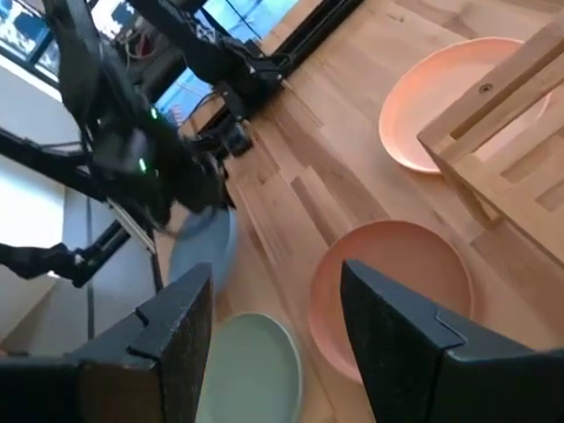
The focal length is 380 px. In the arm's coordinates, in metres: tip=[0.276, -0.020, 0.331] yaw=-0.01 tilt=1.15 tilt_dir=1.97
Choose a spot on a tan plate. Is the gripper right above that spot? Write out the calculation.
Tan plate: at (396, 246)
Going straight down, the gripper lands at: (526, 414)
Error right in the picture ~ -0.063 m
Error up in the picture ~ 0.183 m
Picture right, in the arm's axes = (cos(yaw), sin(yaw)) = (cos(-0.01), sin(-0.01)) = (1.000, -0.010)
Picture up, in the arm's axes = (-sin(yaw), cos(yaw)) = (0.010, 1.000)
Move = error right * picture right + error up * picture up = -0.063 * (1.000, -0.010) + 0.183 * (0.010, 1.000) = (-0.061, 0.184) m
Target = tip + move = (0.276, -0.020) + (-0.061, 0.184) = (0.215, 0.164) m
Distance to move = sqrt((-0.061)**2 + 0.184**2) = 0.194 m
Lined up (within 0.02 m)? 0.194 >= 0.02, so no
